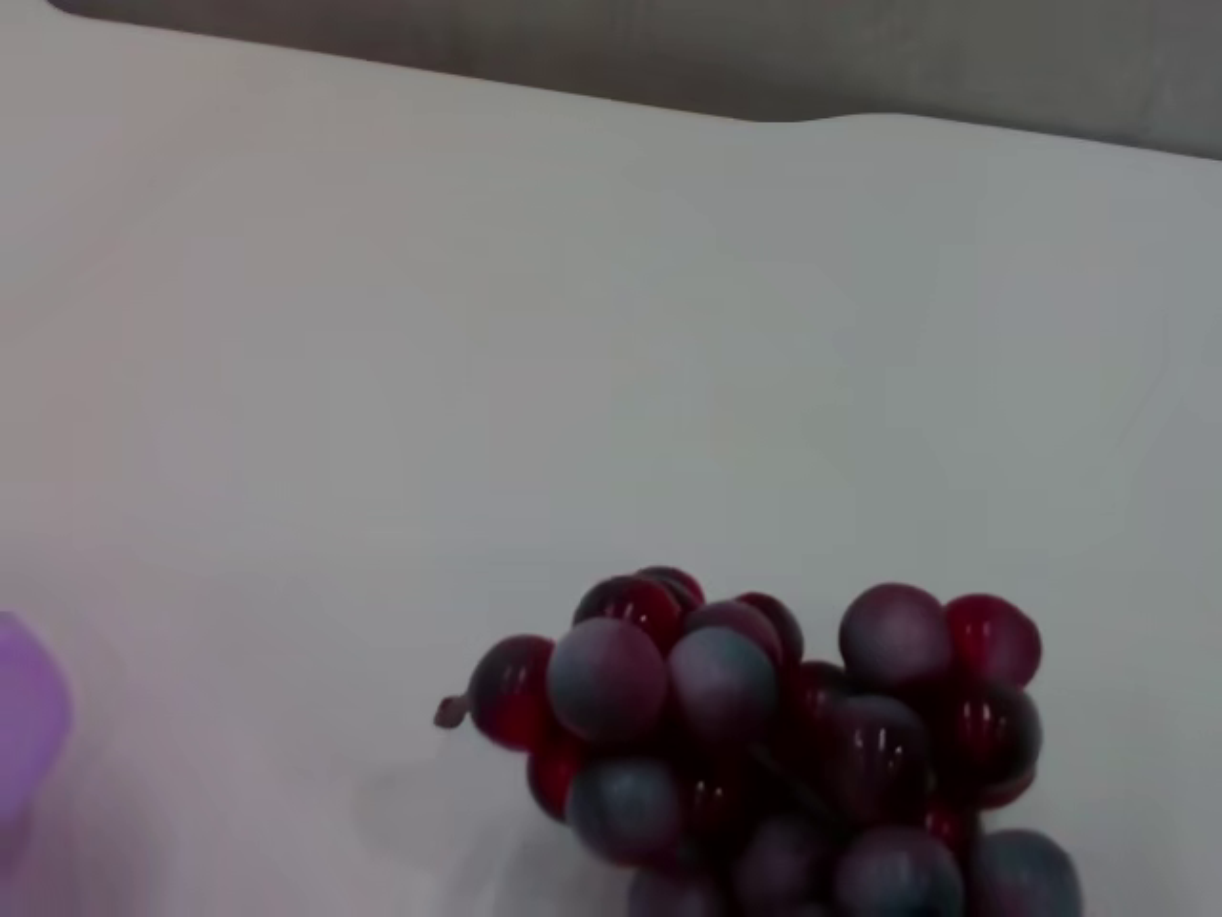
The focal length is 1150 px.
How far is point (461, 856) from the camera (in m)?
0.233
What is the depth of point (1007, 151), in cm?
45.5
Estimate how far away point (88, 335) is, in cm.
35.2
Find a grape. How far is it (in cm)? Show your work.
Location: (892, 629)
Edge pixels: (841, 647), (945, 623)
Size in the image = √((945 - 841)² + (647 - 623)²) = 107 px
Real size ≈ 1.8 cm
Depth = focal length · real size / size in the image = 1150 · 1.8 / 107 = 19.3 cm
